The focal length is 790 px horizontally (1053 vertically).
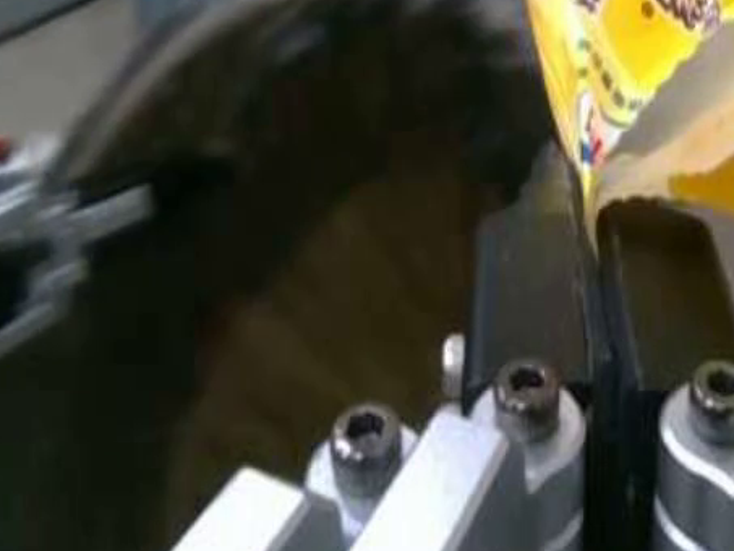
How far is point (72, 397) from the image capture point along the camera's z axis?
1.030ft

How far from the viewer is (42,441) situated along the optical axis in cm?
30.6

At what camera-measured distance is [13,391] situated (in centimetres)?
29.9

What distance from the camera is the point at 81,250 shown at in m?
0.31

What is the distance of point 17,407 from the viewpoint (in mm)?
299
